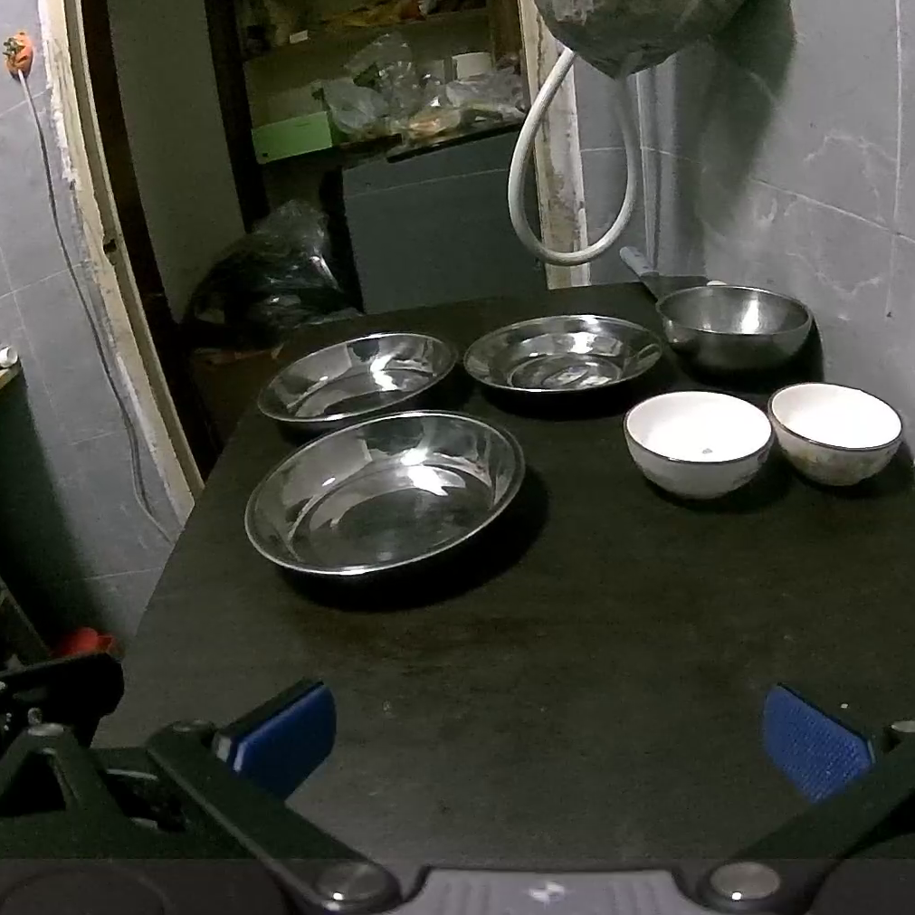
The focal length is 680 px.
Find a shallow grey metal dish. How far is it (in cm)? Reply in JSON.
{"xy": [543, 355], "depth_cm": 56.5}
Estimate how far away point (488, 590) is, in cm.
35.0
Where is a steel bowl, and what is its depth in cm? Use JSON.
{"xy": [393, 490], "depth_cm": 41.7}
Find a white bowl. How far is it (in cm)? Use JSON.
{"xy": [719, 437], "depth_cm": 40.4}
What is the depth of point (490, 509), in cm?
36.2
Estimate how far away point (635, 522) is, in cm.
38.5
